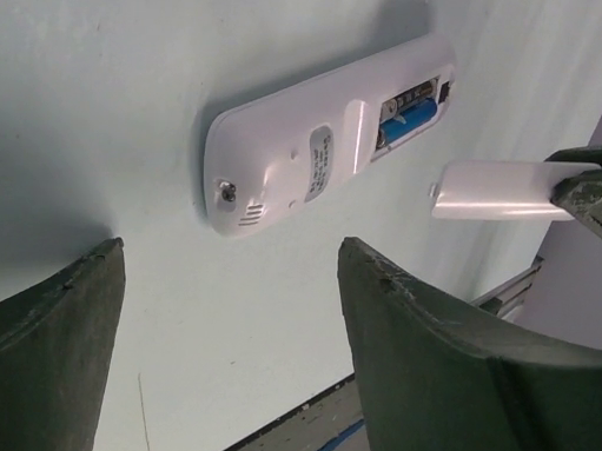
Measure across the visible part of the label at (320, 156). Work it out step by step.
Physical size ≈ 2.5 cm
Edge pixels: (317, 195), (323, 126)
Size in the image = √((323 - 317)² + (195 - 126)²) = 69 px
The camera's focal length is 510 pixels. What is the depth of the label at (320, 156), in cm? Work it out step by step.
Depth = focal length × physical size / size in the image = 510 × 2.5 / 69 = 18.5 cm
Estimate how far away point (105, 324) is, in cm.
13.2
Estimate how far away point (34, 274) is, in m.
0.14
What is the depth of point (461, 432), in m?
0.07
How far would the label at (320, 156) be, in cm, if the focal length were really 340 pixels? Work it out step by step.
Depth = focal length × physical size / size in the image = 340 × 2.5 / 69 = 12.3 cm
